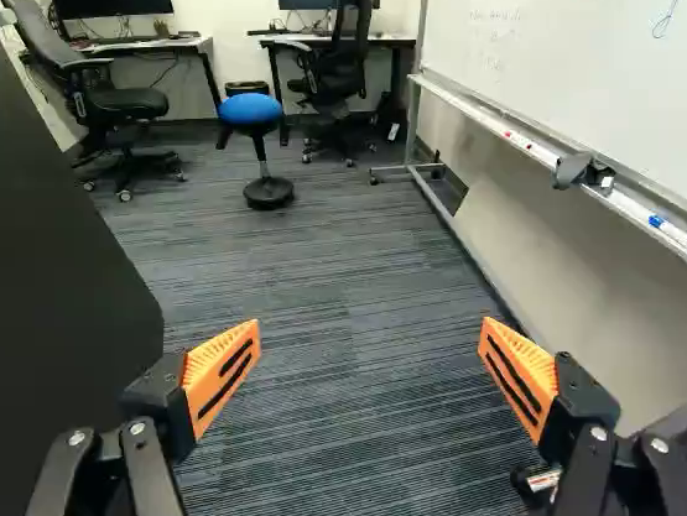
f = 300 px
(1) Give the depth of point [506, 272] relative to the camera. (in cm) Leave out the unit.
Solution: 128.1
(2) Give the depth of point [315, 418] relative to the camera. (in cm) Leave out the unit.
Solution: 95.8
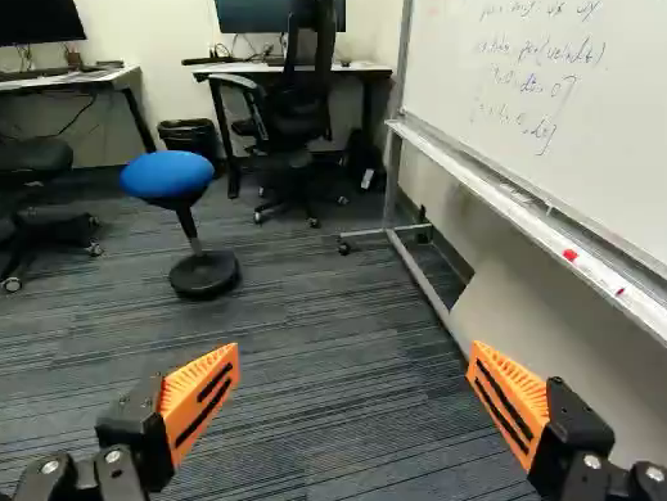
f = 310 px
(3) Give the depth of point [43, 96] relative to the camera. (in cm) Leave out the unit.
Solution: 228.2
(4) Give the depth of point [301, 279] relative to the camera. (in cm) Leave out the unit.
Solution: 157.0
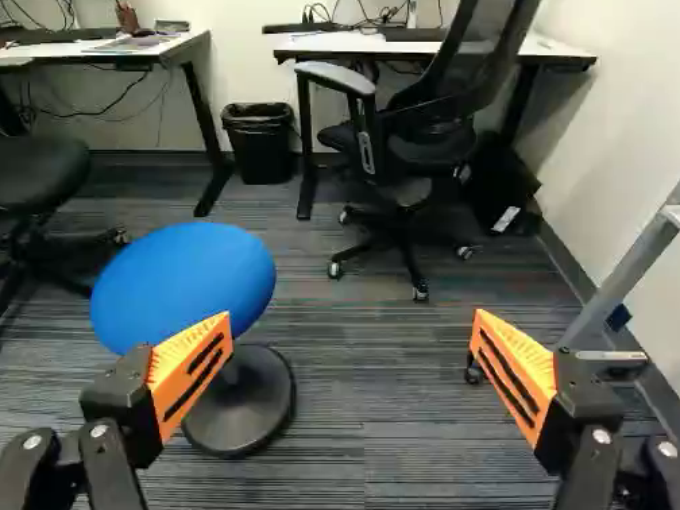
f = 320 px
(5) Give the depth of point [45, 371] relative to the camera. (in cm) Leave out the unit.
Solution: 106.5
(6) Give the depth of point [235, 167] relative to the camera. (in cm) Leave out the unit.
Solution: 209.4
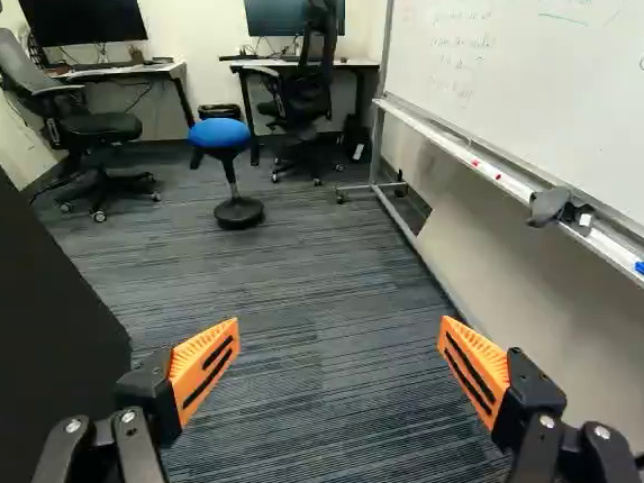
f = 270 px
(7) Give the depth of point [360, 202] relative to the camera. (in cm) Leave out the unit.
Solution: 205.6
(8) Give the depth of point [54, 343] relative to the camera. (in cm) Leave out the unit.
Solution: 68.3
